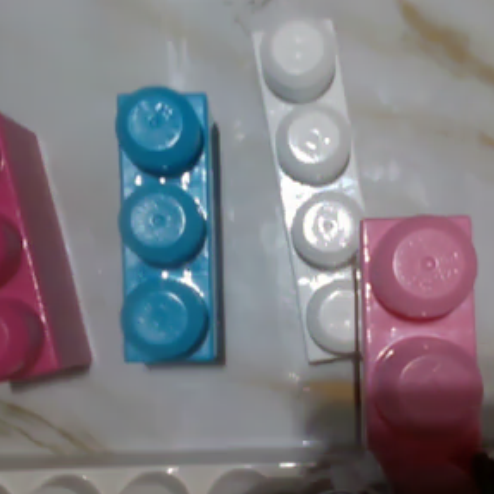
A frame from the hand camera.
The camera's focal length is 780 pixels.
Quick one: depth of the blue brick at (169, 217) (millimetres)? 252 mm
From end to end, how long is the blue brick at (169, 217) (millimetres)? 88 mm
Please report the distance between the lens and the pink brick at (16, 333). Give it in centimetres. 25.3 cm
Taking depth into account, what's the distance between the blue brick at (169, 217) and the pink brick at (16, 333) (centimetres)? 6.2 cm
